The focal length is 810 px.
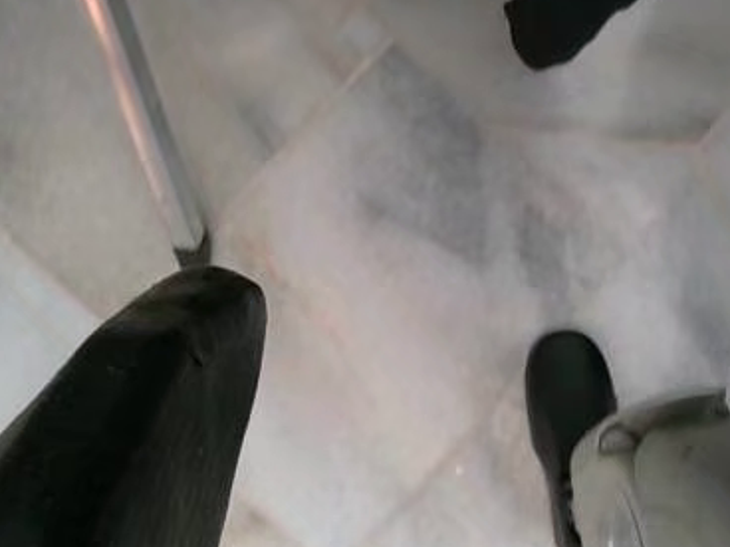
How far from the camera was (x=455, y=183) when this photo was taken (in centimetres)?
64.0

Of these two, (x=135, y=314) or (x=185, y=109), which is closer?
(x=135, y=314)

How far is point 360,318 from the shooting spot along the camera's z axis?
2.118ft

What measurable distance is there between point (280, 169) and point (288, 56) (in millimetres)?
94

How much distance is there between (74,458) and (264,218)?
599 mm

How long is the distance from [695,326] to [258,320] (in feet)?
1.923

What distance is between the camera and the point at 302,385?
0.648 metres

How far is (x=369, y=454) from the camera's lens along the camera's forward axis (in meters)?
0.640

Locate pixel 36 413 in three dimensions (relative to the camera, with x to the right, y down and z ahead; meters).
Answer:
(-0.027, 0.011, 0.069)

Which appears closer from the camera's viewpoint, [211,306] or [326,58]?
[211,306]

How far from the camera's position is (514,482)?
2.056 feet

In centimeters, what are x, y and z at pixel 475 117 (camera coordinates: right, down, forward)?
(9.0, -12.9, 64.0)

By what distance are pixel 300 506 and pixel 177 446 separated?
0.597m

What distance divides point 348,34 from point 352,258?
0.607 feet

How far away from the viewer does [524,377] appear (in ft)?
2.066

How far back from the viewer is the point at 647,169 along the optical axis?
0.623 metres

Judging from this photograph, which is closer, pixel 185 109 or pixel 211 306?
pixel 211 306

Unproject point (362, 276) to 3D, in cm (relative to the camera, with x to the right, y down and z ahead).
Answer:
(-0.2, 0.1, 64.6)

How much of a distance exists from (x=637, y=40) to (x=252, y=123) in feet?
1.063

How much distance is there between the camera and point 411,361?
0.640m

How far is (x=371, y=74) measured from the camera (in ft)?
2.134
